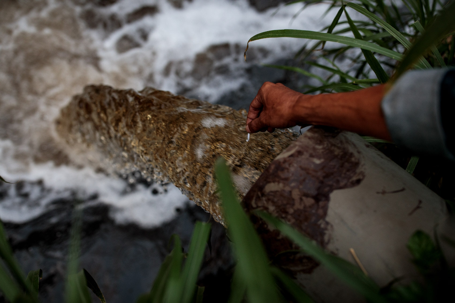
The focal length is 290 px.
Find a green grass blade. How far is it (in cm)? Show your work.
Pixel: (326, 38)
Edges: (250, 38), (402, 55)
Size in pixels = √((402 − 250)² + (55 − 38)²) = 153 px
Actual size ≈ 30.0 cm
Depth = focal length × actual size ÷ size in pixels = 290 × 30.0 ÷ 153 = 56.9 cm
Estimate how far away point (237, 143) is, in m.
0.694
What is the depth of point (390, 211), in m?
0.419
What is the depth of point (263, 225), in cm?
46.3
